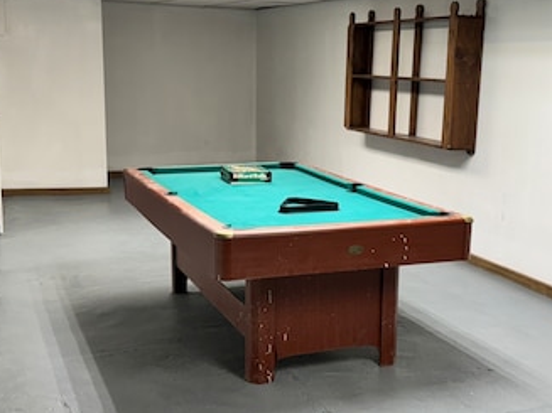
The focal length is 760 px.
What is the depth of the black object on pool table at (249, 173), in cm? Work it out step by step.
Edges: (220, 173), (272, 173)
Physical span ≈ 33.3 cm
Span in pixels = 272 − 220 = 52 px
Distance = focal length × physical span / span in pixels = 760 × 33.3 / 52 = 486.7 cm
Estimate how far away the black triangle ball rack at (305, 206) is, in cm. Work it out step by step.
Edges: (279, 205), (339, 205)
Physical span ≈ 30.5 cm
Span in pixels = 339 − 279 = 60 px
Distance = focal length × physical span / span in pixels = 760 × 30.5 / 60 = 386.3 cm
